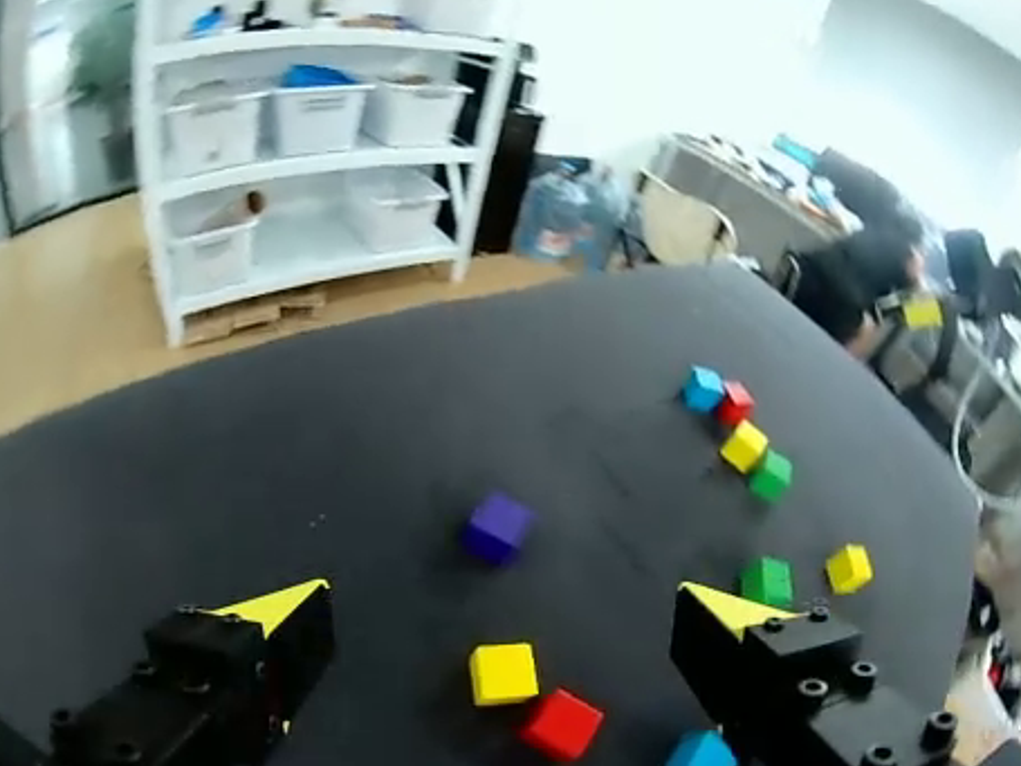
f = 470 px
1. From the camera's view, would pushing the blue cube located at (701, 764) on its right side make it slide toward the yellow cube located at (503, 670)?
yes
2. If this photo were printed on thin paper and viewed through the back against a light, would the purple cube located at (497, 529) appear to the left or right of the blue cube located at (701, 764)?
right
